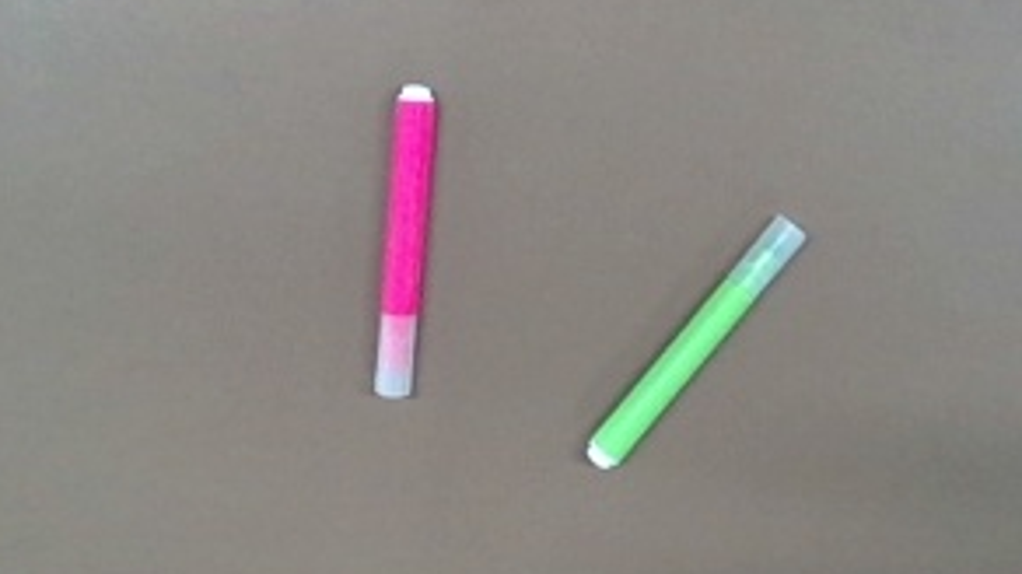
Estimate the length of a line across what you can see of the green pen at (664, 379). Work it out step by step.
Actual size ≈ 13.4 cm
Edge pixels: (593, 464), (794, 226)
Size in the image = sqrt((794 - 593)^2 + (464 - 226)^2) = 312 px
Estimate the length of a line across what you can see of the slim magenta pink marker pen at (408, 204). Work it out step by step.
Actual size ≈ 13.5 cm
Edge pixels: (395, 398), (417, 87)
Size in the image = sqrt((417 - 395)^2 + (398 - 87)^2) = 312 px
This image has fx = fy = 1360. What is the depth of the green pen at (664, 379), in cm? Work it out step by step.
Depth = focal length * actual size / size in the image = 1360 * 13.4 / 312 = 58.4 cm
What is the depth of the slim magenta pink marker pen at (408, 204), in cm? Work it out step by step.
Depth = focal length * actual size / size in the image = 1360 * 13.5 / 312 = 58.8 cm
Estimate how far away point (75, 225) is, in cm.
59.1
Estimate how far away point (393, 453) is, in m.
0.600
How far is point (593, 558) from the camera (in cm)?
60.3
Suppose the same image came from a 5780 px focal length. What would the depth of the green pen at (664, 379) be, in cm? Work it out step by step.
Depth = focal length * actual size / size in the image = 5780 * 13.4 / 312 = 248.2 cm
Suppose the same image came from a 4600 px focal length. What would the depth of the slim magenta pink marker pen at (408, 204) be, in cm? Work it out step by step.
Depth = focal length * actual size / size in the image = 4600 * 13.5 / 312 = 199.0 cm
